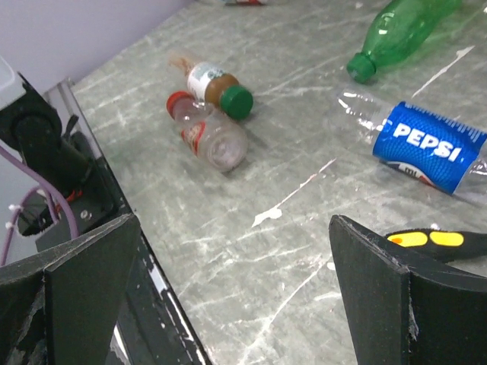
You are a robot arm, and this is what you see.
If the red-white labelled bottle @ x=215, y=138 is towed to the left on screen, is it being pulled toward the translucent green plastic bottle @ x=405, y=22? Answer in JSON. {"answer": "no"}
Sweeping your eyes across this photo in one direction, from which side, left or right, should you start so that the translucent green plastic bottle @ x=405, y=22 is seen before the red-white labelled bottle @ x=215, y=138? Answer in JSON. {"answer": "right"}
